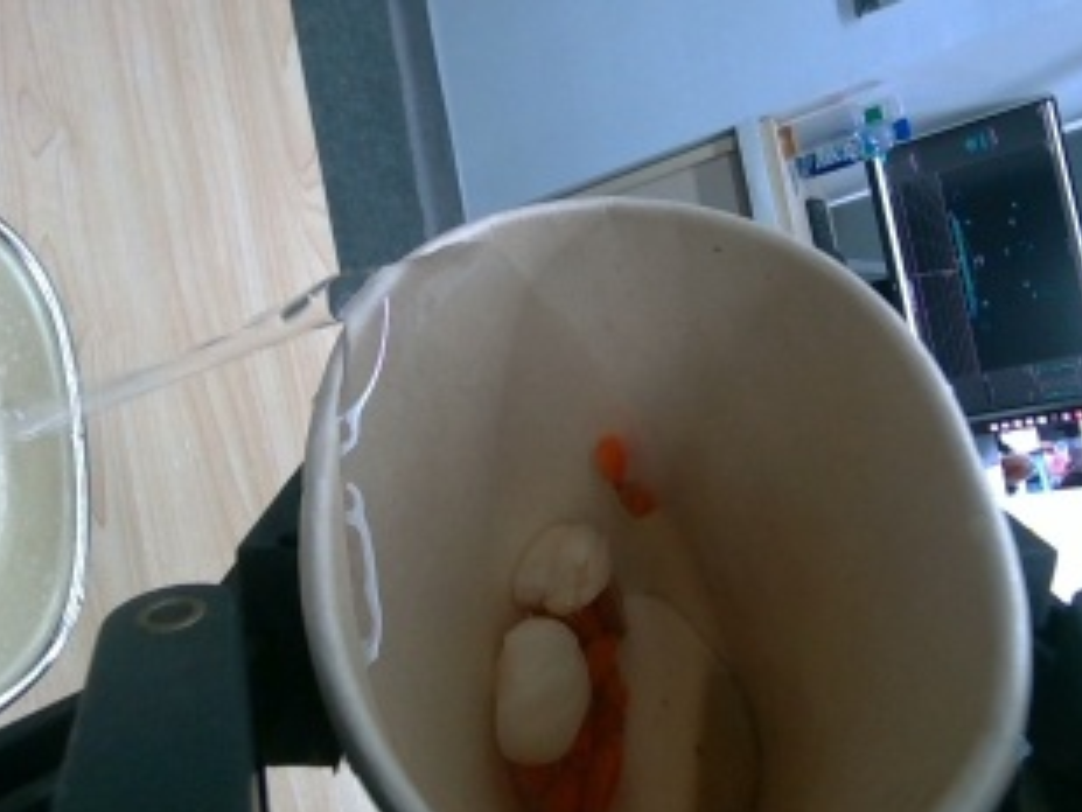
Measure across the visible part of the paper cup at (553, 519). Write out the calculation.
Physical size ≈ 6.8 cm
Edge pixels: (302, 519), (1003, 519)
Size in pixels = 1003 − 302 = 701 px
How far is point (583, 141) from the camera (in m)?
1.525
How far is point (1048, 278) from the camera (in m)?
1.511
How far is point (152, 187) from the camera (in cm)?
39.4
